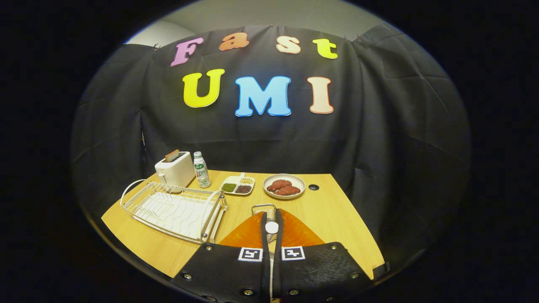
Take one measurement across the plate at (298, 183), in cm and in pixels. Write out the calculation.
Actual size ≈ 20.4 cm
Edge pixels: (262, 186), (305, 186)
Size in pixels = 305 − 262 = 43 px
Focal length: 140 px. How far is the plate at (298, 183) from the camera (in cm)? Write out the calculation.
Distance from the camera = focal length × actual size ÷ size in pixels = 140 × 20.4 ÷ 43 = 66.4 cm
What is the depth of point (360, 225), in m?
0.37
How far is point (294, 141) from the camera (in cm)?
87.7
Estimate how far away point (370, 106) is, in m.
0.70
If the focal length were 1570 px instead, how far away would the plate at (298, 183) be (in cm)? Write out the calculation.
Distance from the camera = focal length × actual size ÷ size in pixels = 1570 × 20.4 ÷ 43 = 744.8 cm
